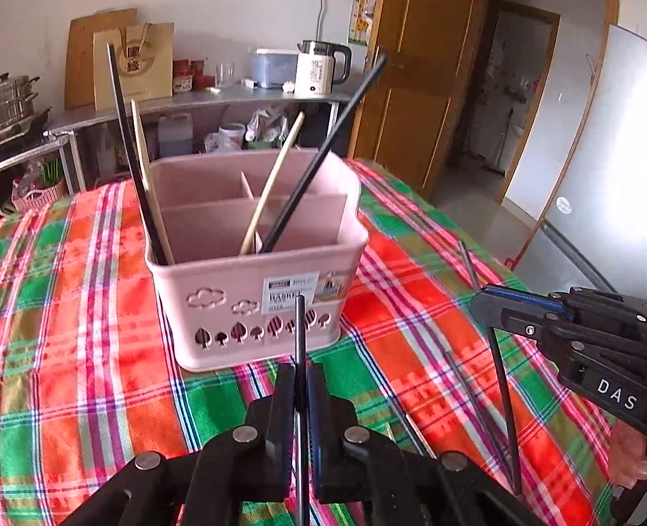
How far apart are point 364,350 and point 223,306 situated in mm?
138

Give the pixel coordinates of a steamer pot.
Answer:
(8, 105)

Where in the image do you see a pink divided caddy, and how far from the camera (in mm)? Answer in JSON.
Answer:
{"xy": [184, 286], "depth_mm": 178}

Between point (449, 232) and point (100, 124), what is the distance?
1.348 m

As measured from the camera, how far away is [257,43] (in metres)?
1.232

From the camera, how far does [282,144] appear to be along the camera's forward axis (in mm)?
1498

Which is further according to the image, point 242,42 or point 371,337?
point 242,42

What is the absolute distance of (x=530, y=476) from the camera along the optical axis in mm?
188

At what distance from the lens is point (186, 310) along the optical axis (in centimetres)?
19.2

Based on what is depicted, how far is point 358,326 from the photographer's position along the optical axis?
294mm

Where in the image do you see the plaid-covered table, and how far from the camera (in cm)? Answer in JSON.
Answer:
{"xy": [67, 368], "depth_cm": 19.3}

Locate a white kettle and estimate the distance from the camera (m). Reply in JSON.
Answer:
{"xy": [322, 68], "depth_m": 1.043}

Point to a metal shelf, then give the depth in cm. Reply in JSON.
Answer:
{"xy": [205, 102], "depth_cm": 93.8}

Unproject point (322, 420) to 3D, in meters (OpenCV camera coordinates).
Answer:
(0.000, 0.045, 0.082)

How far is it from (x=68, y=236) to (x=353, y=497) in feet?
1.497

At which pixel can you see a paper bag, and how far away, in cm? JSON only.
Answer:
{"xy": [138, 64], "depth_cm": 84.6}

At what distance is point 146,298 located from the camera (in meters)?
0.272

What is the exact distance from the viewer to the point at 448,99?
152.1 cm

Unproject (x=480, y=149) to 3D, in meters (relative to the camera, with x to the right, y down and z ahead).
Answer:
(1.918, -1.404, 3.307)

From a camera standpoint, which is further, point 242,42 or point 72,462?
point 242,42

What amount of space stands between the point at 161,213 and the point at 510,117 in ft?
14.120

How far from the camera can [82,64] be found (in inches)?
32.57

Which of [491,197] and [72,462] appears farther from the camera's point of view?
[491,197]
